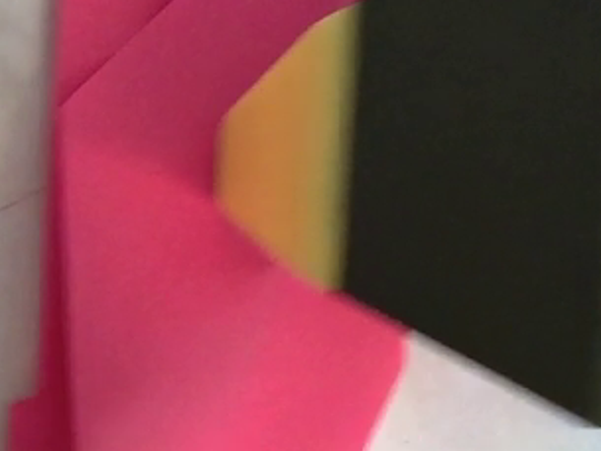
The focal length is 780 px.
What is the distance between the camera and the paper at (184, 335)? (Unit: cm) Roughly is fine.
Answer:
13
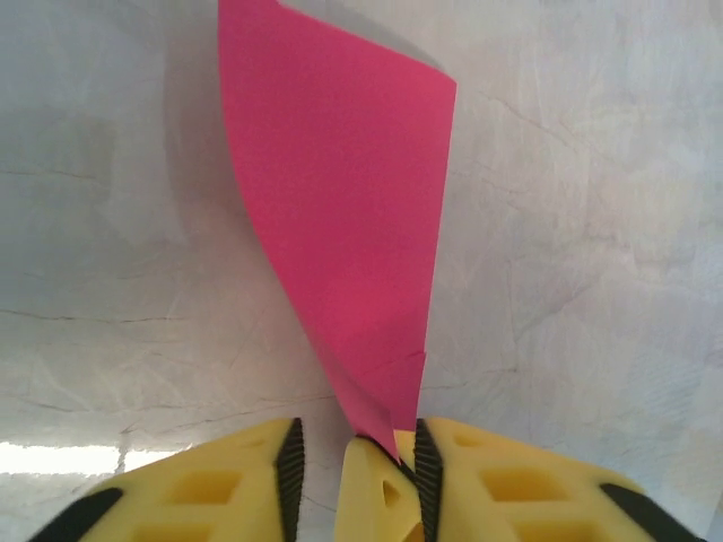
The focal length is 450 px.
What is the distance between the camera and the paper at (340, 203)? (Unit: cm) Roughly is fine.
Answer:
12
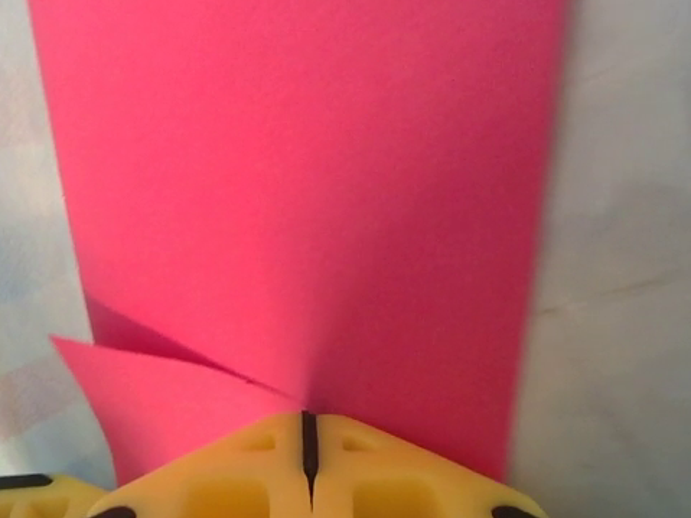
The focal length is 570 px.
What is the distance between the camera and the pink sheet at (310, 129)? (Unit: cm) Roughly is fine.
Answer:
8
